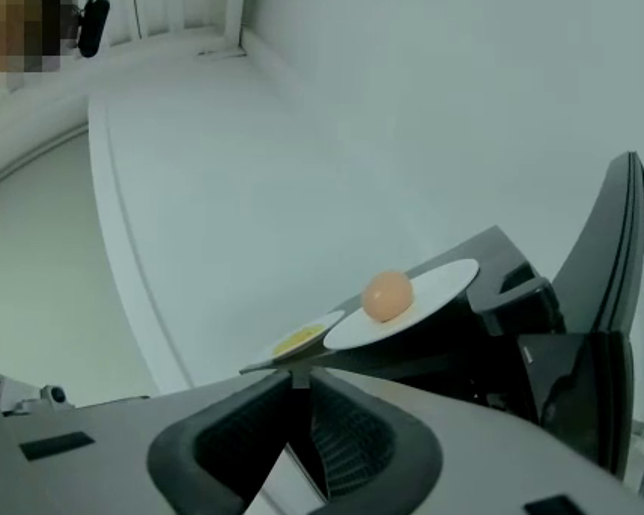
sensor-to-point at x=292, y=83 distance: 1042 mm.
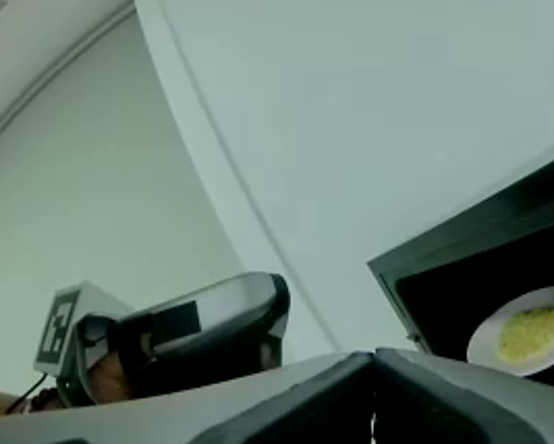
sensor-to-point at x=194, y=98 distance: 980 mm.
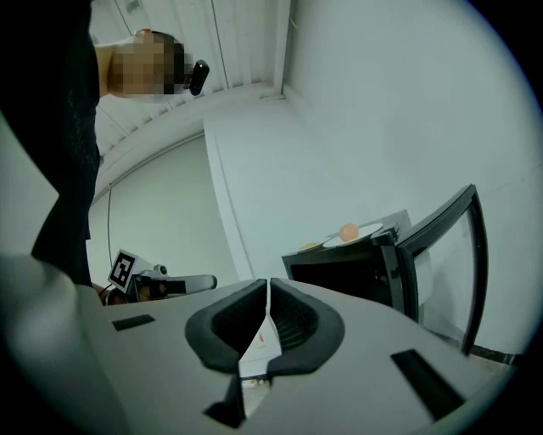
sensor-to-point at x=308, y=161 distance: 1055 mm.
